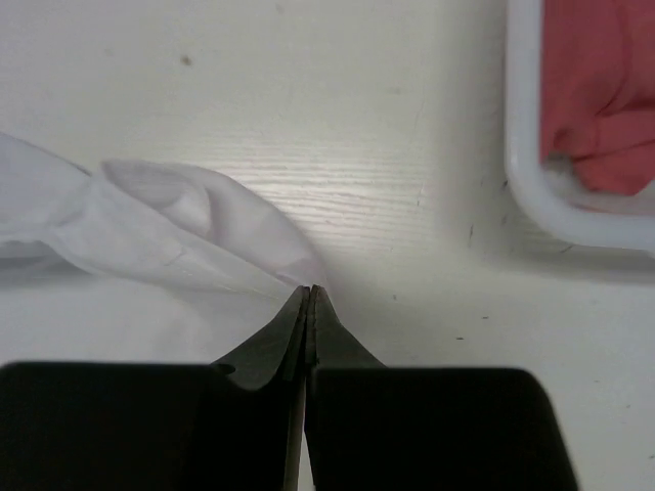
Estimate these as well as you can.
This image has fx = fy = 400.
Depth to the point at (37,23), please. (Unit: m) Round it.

0.28 m.

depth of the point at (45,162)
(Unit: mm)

275 mm.

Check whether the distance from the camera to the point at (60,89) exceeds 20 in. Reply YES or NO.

NO.

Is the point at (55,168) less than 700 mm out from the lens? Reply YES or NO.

YES.

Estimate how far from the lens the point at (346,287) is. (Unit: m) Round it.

0.27 m.

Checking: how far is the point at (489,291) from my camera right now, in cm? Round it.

27 cm.

